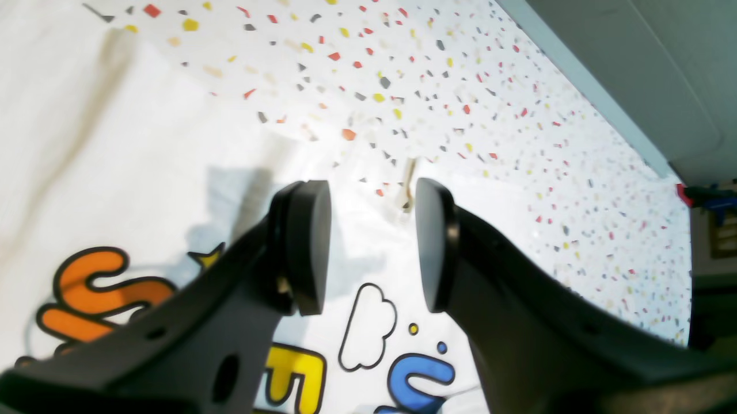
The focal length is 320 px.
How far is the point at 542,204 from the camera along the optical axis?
394 millimetres

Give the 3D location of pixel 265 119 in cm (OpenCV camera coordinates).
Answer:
(-8.1, -6.9, 24.8)

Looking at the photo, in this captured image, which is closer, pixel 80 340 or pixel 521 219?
pixel 80 340

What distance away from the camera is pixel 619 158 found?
518 millimetres

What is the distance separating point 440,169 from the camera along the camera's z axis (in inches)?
12.64

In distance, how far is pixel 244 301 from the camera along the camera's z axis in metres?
0.07

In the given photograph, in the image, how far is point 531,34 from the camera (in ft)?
1.54

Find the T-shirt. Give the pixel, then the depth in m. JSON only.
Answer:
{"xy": [144, 150], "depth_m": 0.204}

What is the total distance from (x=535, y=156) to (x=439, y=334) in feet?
0.88

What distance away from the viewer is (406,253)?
0.28m

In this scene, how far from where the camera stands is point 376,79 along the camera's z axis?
12.19 inches

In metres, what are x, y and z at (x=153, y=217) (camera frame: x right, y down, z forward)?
(-0.136, 0.006, 0.198)

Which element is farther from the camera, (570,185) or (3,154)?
(570,185)

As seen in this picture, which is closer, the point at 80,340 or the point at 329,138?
the point at 80,340

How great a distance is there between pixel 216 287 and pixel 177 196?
17.0cm

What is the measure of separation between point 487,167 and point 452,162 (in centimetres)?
5.4

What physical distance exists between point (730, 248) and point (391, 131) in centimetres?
180.5

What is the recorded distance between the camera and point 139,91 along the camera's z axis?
21.0 centimetres
